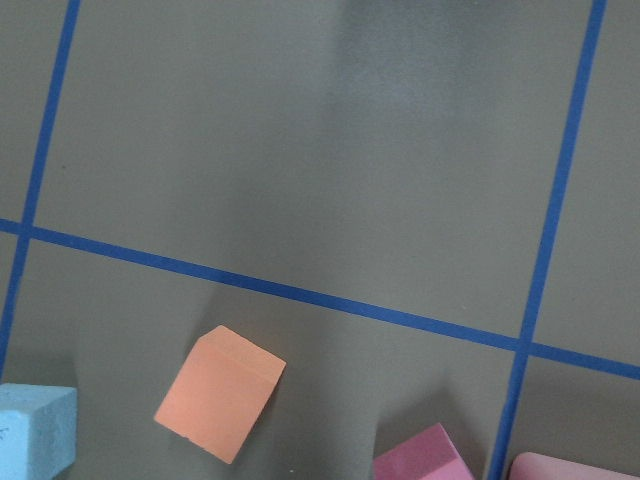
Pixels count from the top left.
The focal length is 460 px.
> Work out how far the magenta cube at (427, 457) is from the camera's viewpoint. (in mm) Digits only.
315
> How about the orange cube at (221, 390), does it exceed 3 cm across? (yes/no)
Yes.
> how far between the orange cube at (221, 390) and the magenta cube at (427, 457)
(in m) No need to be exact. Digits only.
0.15
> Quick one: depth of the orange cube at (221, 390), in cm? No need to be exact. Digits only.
30
